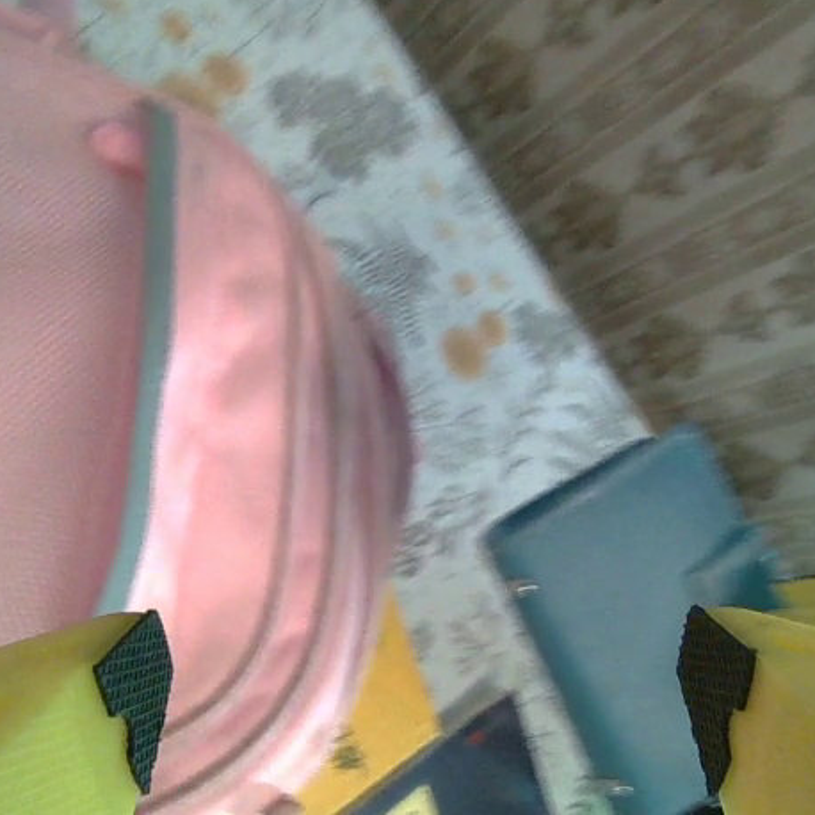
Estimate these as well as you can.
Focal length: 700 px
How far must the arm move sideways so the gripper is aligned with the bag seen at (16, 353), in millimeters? Left by 113 mm.
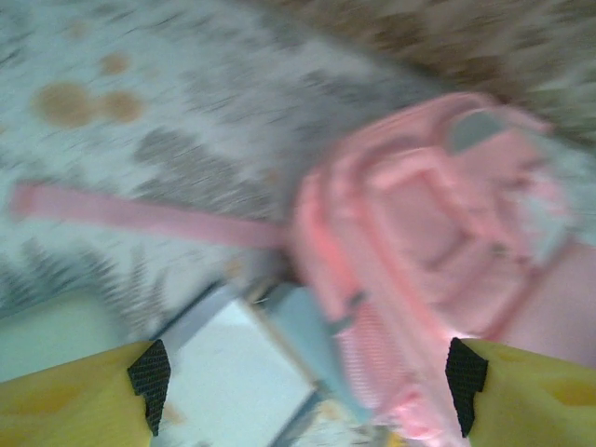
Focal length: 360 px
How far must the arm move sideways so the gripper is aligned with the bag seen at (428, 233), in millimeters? Right by 103 mm.
